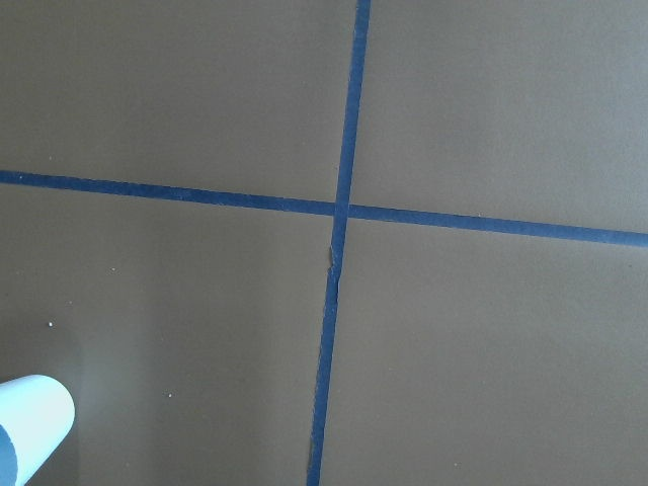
**Question:** how far away is the point at (29, 110) from the camera in this shot
A) 354 mm B) 206 mm C) 608 mm
**Answer:** A

**Question:** The point at (122, 276) closer than 150 mm to the lens?
A) No B) Yes
**Answer:** A

**Question:** i need the depth for the point at (68, 15)
A) 567 mm B) 917 mm C) 351 mm D) 217 mm
**Answer:** C

**Question:** The point at (68, 15) and the point at (29, 110): distance?
A) 47 mm B) 77 mm
**Answer:** B

